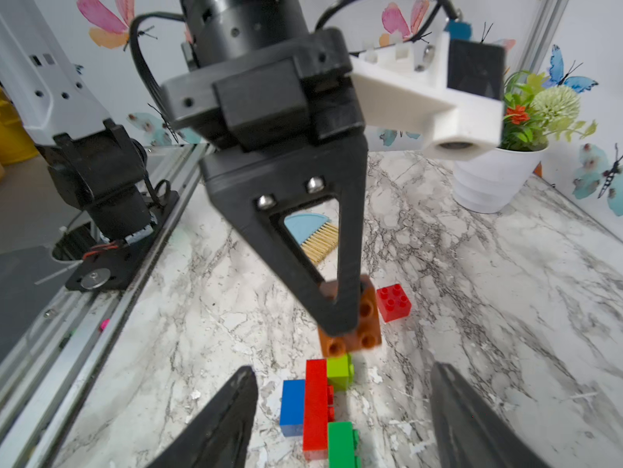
What distance is there between the loose red square brick at [393, 303] and pixel [442, 419]? Roughly is fine. Answer: about 21 centimeters
What's the camera depth reading for the loose red square brick at [393, 303]? Roughly is fine. Answer: about 29 centimeters
I'm wondering how far pixel [205, 168] is from pixel [415, 314]. Roughly is fine. Answer: about 29 centimeters
I need to know which is nearer the camera, pixel [294, 357] or pixel [205, 168]. Answer: pixel [205, 168]
What's the distance to pixel [168, 110] from the camera position? Roughly is fine. Answer: about 7 centimeters
Pixel [73, 113] to pixel [168, 110], how far? Roughly is fine. Answer: about 32 centimeters
Tell me the distance from the camera to pixel [140, 418]. Roughly is fine. Answer: about 25 centimeters
what is distance of pixel [442, 419] to the camera
Roughly is fine. Answer: about 9 centimeters
